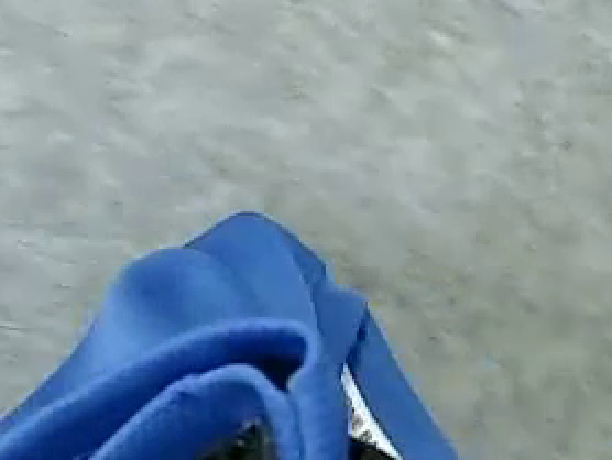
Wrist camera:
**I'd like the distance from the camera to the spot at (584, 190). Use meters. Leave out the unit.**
0.295

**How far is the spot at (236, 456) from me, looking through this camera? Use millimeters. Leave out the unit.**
122

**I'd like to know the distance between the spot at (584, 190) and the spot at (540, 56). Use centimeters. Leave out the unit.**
4.2

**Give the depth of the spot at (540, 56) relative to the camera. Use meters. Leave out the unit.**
0.301

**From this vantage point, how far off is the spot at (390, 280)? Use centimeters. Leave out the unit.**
27.7

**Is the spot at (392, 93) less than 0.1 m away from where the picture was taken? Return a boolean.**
False

